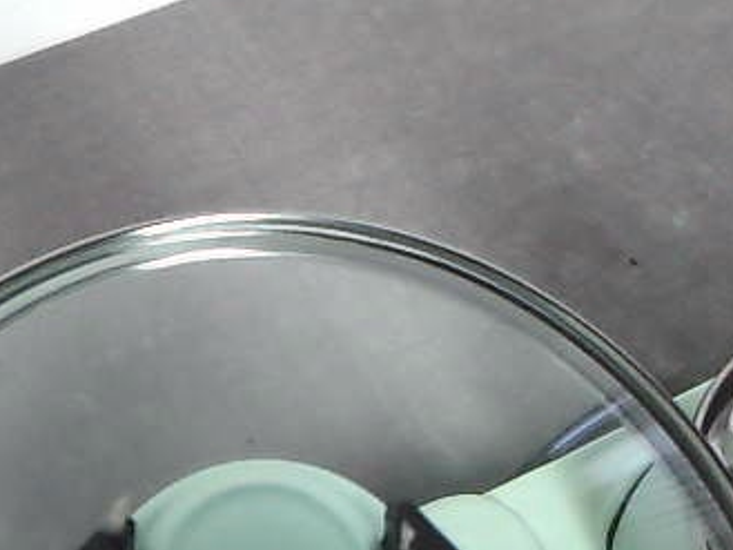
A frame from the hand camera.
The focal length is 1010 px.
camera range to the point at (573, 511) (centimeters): 42.7
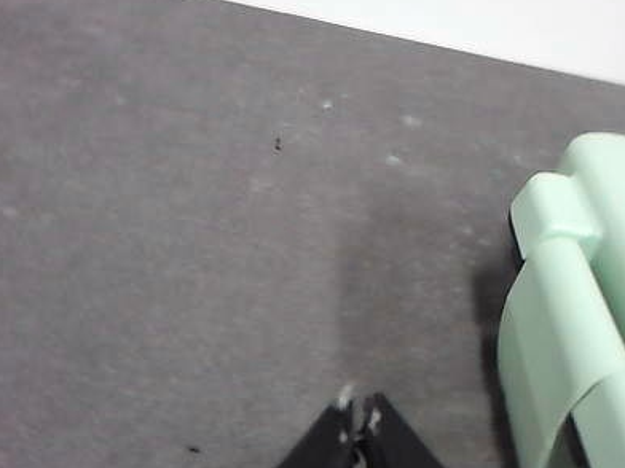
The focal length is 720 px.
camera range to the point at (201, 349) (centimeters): 29.9
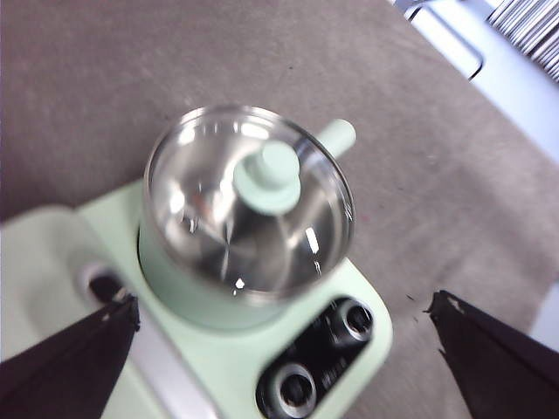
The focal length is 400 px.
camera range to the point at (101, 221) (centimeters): 32.8
